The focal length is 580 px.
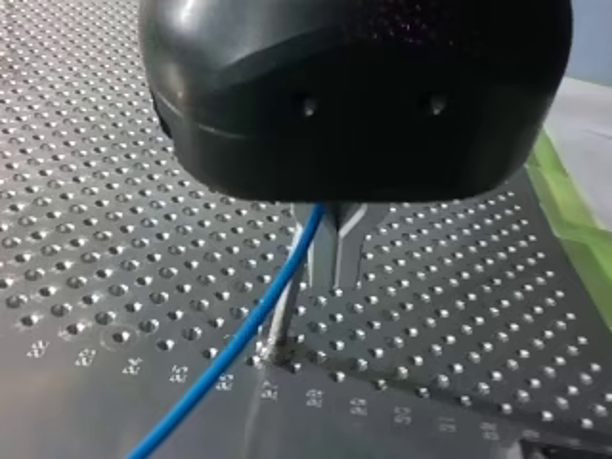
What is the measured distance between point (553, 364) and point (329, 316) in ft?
0.39

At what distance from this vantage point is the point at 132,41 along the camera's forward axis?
563mm

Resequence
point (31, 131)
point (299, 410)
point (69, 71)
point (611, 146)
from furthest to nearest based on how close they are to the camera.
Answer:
point (611, 146) → point (69, 71) → point (31, 131) → point (299, 410)

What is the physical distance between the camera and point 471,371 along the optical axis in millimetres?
289

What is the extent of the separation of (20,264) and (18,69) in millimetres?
244

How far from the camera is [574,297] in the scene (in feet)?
1.19

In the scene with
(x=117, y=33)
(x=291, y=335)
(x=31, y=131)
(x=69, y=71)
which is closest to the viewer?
(x=291, y=335)

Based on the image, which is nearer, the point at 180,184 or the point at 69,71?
the point at 180,184

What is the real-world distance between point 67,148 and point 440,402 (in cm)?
27.9

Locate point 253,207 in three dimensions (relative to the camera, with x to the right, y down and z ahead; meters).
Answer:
(-0.034, -0.014, 0.372)

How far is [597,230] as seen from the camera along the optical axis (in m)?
0.45

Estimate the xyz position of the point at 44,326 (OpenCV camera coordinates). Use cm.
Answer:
(-11.6, 4.3, 25.4)

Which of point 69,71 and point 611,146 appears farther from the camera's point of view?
point 611,146

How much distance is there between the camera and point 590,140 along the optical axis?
2.038 ft

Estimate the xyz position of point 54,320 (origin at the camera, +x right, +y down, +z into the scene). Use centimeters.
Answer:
(-11.3, 4.1, 25.8)

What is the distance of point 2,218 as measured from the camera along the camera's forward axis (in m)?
0.31

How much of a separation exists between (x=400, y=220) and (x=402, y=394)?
154 mm

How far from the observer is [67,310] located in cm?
26.6

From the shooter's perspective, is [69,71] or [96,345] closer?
[96,345]

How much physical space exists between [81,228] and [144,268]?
4.7 centimetres

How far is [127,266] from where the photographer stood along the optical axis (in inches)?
11.85

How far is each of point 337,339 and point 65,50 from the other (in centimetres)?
38.0

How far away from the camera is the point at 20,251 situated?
290 mm
